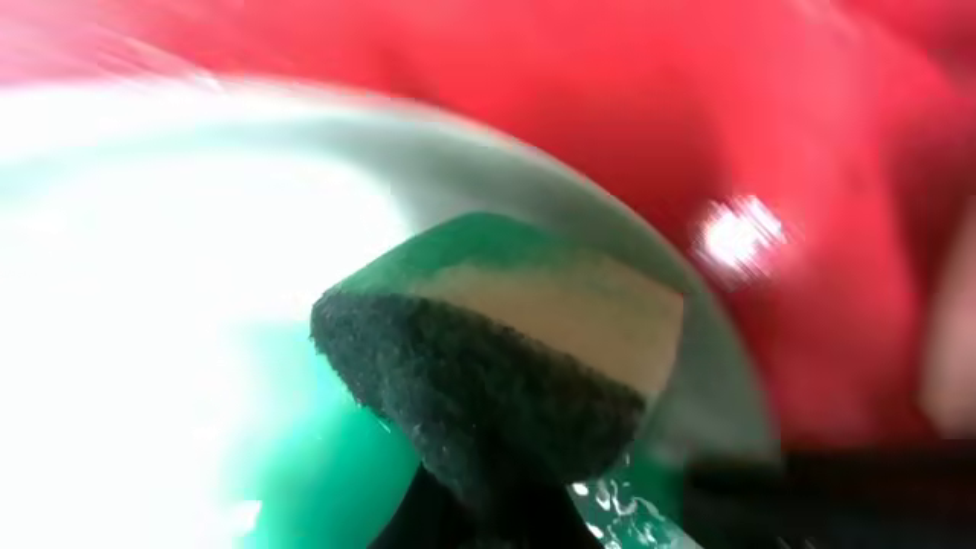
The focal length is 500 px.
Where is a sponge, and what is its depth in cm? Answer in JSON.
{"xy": [496, 336], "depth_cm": 7.1}
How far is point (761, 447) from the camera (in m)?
0.106
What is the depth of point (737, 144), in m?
0.109
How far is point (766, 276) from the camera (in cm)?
11.9
